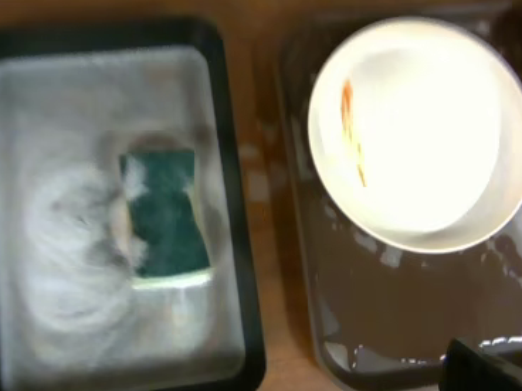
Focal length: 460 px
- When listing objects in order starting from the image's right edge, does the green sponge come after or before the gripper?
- After.
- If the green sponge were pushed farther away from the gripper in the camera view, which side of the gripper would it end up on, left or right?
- Left.
